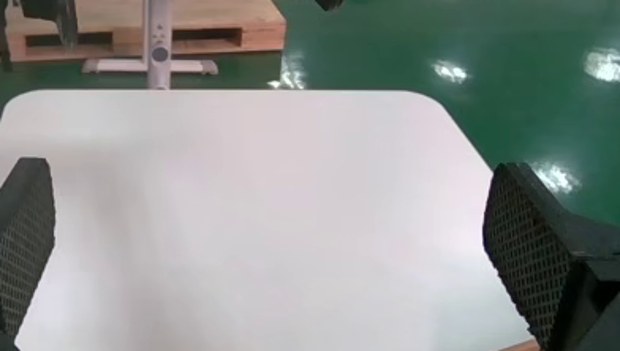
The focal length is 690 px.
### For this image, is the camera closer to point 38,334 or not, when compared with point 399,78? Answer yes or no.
yes

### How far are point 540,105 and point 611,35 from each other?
0.71 metres

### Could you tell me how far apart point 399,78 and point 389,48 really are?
0.24 metres

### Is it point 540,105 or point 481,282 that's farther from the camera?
point 540,105

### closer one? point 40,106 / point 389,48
point 40,106

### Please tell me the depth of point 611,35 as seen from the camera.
2.86 metres

